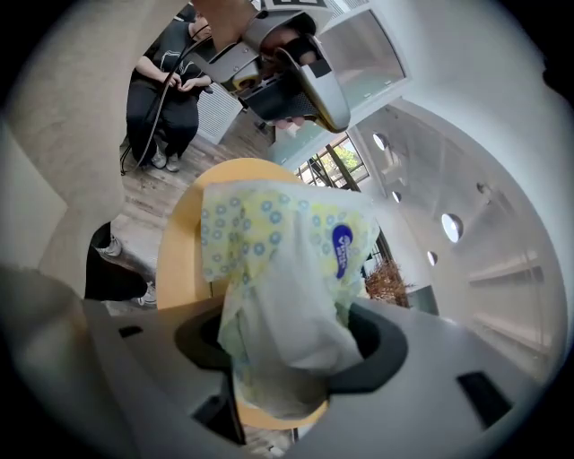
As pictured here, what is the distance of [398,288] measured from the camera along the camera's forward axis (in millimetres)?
438

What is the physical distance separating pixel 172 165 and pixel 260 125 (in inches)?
101.60

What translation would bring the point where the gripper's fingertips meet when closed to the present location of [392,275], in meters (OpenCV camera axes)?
(0.456, 0.154, 0.365)

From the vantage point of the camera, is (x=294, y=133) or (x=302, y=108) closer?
(x=302, y=108)

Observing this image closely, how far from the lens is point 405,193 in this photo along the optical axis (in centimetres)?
415.3

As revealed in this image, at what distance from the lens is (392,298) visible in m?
0.443

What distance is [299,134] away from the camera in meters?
1.715

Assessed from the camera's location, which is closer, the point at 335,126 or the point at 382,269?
the point at 335,126

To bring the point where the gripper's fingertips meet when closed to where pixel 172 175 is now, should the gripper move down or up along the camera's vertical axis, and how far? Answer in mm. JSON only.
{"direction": "up", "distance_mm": 529}

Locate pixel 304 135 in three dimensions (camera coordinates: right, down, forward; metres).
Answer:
(0.231, -1.222, 1.588)

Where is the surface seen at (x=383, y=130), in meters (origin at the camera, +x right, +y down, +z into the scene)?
(2.857, -2.882, 2.976)

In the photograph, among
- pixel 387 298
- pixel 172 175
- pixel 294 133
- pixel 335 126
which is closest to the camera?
pixel 335 126

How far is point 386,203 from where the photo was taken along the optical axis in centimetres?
487.2

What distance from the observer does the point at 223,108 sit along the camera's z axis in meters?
1.119

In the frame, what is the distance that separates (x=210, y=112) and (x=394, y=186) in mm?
5969

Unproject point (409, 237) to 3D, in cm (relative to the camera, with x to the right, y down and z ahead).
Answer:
(451.4, 36.3, 396.5)

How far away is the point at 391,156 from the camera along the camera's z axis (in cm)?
342.6

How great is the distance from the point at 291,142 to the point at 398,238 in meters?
5.123

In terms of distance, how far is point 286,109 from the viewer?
0.433 ft

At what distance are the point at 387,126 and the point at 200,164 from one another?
4.767m

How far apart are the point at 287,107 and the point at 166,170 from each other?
4.633 feet

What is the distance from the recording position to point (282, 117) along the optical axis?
0.472ft

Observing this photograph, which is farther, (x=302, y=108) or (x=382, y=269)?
(x=382, y=269)

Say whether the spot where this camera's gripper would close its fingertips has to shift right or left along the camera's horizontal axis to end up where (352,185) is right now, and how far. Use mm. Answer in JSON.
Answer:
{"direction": "right", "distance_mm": 648}

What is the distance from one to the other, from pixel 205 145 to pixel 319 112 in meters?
1.869

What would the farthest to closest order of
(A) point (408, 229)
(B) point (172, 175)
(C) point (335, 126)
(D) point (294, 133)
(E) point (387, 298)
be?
(A) point (408, 229) → (D) point (294, 133) → (B) point (172, 175) → (E) point (387, 298) → (C) point (335, 126)

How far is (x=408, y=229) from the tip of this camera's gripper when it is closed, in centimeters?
601.6
